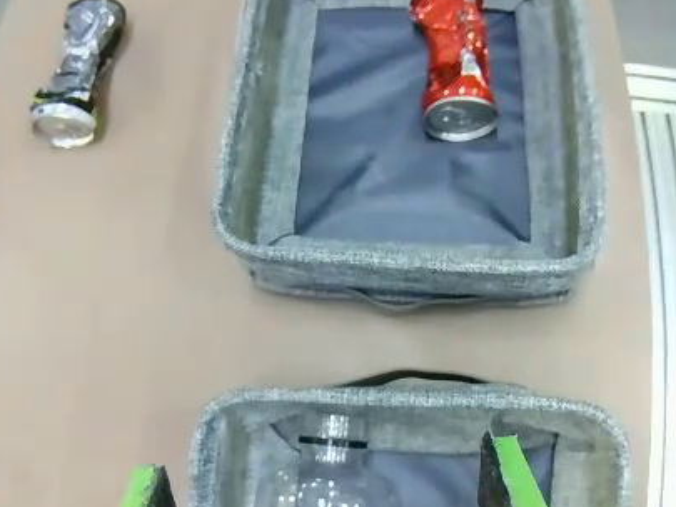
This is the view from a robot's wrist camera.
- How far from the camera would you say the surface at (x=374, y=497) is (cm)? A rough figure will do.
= 36
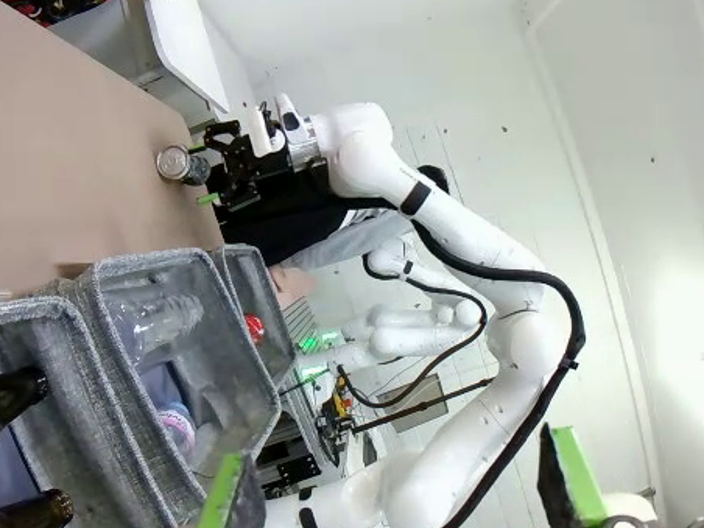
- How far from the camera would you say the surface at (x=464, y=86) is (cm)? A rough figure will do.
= 392
